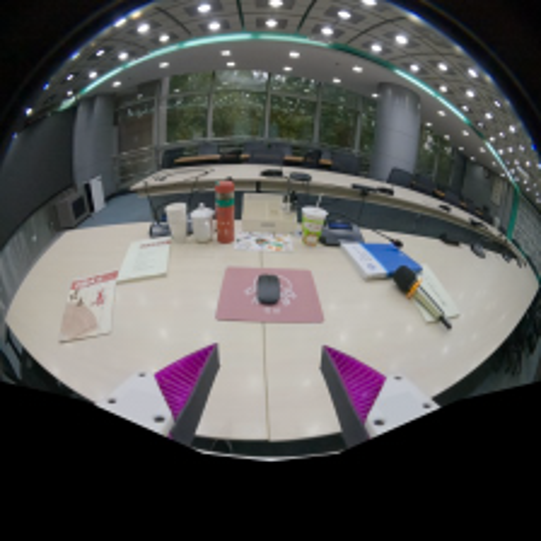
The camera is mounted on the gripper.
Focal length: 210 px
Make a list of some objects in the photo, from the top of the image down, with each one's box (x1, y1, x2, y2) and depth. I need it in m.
- black microphone: [145, 179, 171, 237]; 0.770 m
- red bottle: [215, 181, 234, 244]; 0.648 m
- black microphone: [350, 184, 394, 196]; 1.764 m
- beige box: [242, 193, 297, 234]; 0.854 m
- white lidded mug: [191, 203, 215, 242]; 0.689 m
- white paper cup: [164, 203, 186, 244]; 0.676 m
- white paper cup: [302, 208, 328, 246]; 0.704 m
- illustrated paper booklet: [234, 232, 292, 251]; 0.789 m
- illustrated paper booklet: [118, 237, 171, 283]; 0.641 m
- illustrated paper booklet: [341, 242, 423, 280]; 0.678 m
- blue folder: [362, 244, 423, 278]; 0.712 m
- illustrated paper booklet: [415, 263, 459, 321]; 0.612 m
- black microphone: [394, 266, 452, 328]; 0.548 m
- pink mouse pad: [215, 268, 324, 324]; 0.550 m
- black computer mouse: [256, 275, 280, 304]; 0.557 m

